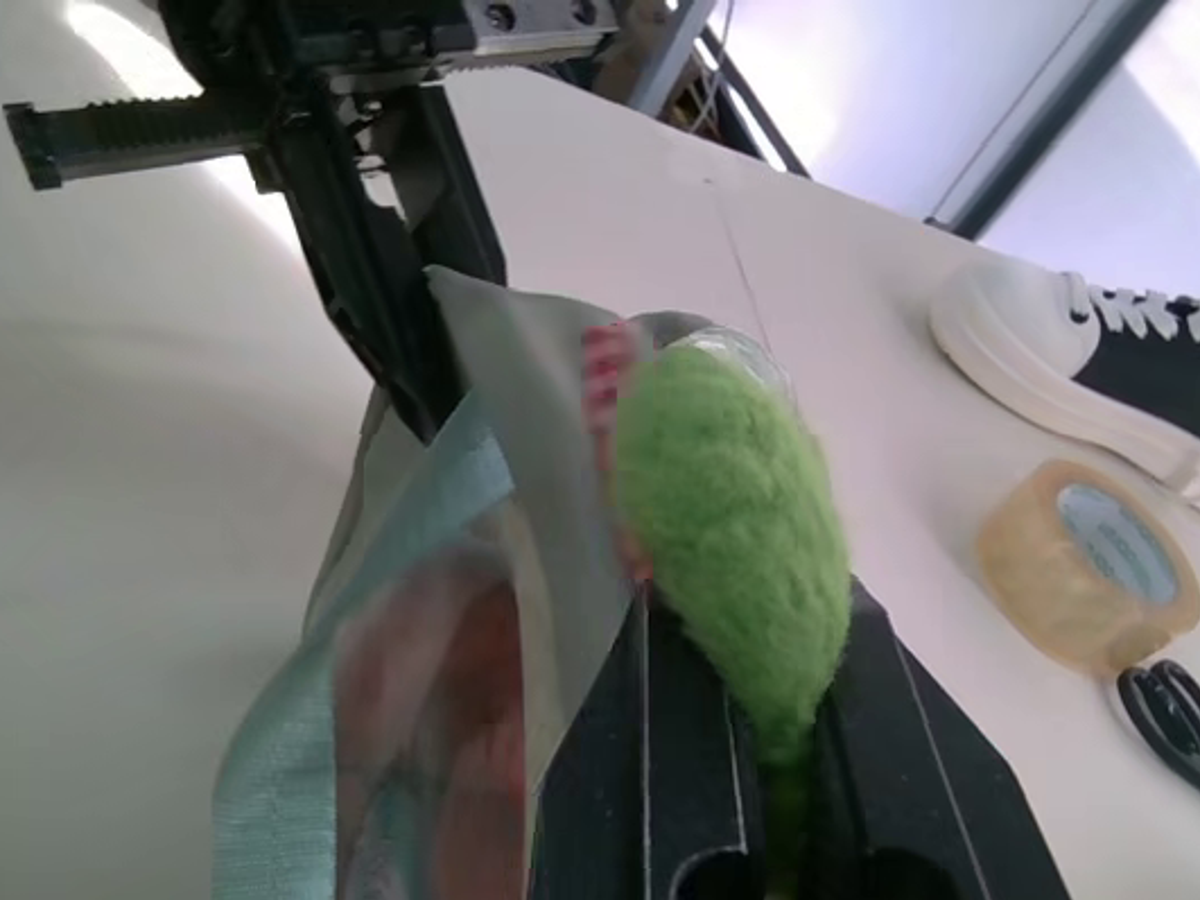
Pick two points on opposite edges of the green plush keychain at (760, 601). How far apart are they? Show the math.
True span: about 1.3 cm
Edges: (687, 632), (848, 565)
Span in pixels = sqrt((848 - 687)^2 + (632 - 565)^2) = 174 px
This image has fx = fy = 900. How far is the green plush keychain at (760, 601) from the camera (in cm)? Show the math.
Depth = focal length * true span / span in pixels = 900 * 1.3 / 174 = 6.7 cm
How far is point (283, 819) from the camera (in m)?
0.164
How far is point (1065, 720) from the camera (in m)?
0.401
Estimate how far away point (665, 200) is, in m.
0.528
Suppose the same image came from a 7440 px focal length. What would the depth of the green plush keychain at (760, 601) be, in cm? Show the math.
Depth = focal length * true span / span in pixels = 7440 * 1.3 / 174 = 55.6 cm
